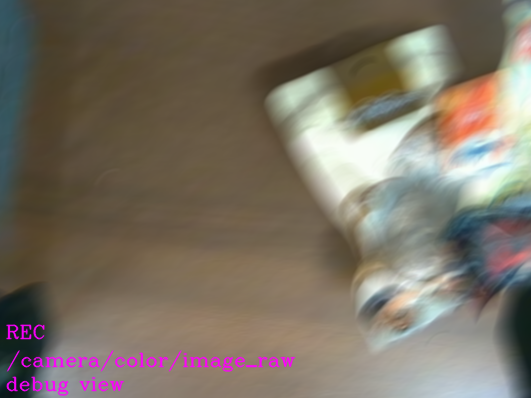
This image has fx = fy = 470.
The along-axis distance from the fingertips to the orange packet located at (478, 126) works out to 10 inches.
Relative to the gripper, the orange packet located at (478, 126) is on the right.
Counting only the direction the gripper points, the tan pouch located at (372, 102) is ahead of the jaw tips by 11 inches.
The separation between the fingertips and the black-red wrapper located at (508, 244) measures 12 inches.
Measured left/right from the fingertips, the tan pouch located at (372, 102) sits 3 inches to the right.
